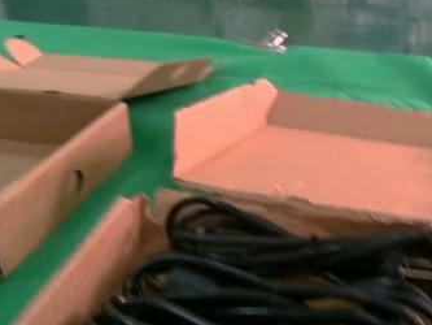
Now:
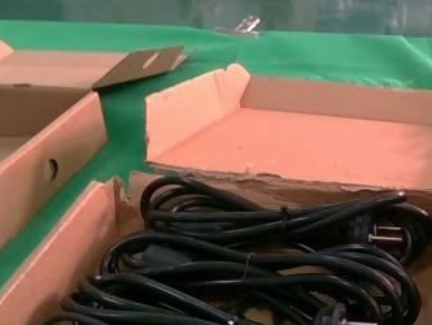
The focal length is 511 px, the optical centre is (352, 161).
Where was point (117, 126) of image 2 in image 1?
[143, 137]
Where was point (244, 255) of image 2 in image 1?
[271, 284]
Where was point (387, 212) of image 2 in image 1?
[420, 246]
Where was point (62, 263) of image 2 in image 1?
[86, 282]
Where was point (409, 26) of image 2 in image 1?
[428, 43]
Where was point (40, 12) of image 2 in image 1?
[65, 13]
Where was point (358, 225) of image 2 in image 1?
[390, 258]
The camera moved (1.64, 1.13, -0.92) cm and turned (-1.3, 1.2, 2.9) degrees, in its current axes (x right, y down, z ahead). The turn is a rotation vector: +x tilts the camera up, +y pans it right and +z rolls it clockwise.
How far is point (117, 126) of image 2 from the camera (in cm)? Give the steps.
Same point in image 1: (143, 137)
Lens distortion: small
Corrected for the turn = (143, 137) rotated by (1.3, -1.2, -2.9) degrees = (129, 136)
Parallax in x = 129 - 117 = 12 px
Pixels from centre = 129 - 352 = -223 px
Depth = (focal length × move right - pixels from centre × move ahead) / parallax = (511 × 1.64 - (-223) × (-0.92)) / 12 = (838.04 - 205.16) / 12 = 632.88 / 12 = 52.7 cm
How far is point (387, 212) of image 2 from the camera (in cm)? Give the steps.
Same point in image 1: (420, 246)
Lens distortion: small
Corrected for the turn = (420, 246) rotated by (1.3, -1.2, -2.9) degrees = (413, 231)
Parallax in x = 413 - 387 = 26 px
Pixels from centre = 413 - 352 = 61 px
Depth = (focal length × move right - pixels from centre × move ahead) / parallax = (511 × 1.64 - 61 × (-0.92)) / 26 = (838.04 - (-56.12)) / 26 = 894.16 / 26 = 34.4 cm
